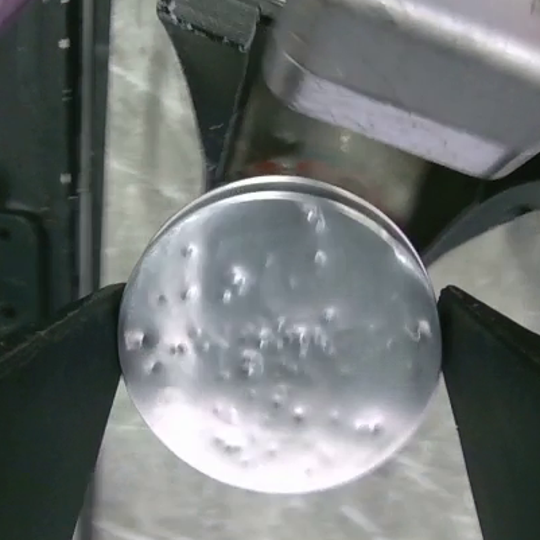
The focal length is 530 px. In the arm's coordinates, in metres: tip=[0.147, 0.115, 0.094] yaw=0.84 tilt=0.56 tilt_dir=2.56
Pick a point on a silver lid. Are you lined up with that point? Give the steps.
Silver lid: pixel (280, 342)
Where the gripper would land: (280, 298)
Error right in the image ~ 0.003 m
Error up in the image ~ -0.002 m
Image right, in the arm's axes = (cos(yaw), sin(yaw)) = (cos(0.84), sin(0.84)) = (0.667, 0.745)
Image up, in the arm's axes = (-sin(yaw), cos(yaw)) = (-0.745, 0.667)
Move = error right * image right + error up * image up = 0.003 * (0.667, 0.745) + (-0.002) * (-0.745, 0.667) = (0.003, 0.001) m
New position = tip + move = (0.147, 0.115) + (0.003, 0.001) = (0.150, 0.116) m
Distance to move = sqrt(0.003**2 + 0.001**2) = 0.003 m
Lined up (within 0.02 m)? 0.003 < 0.02, so yes
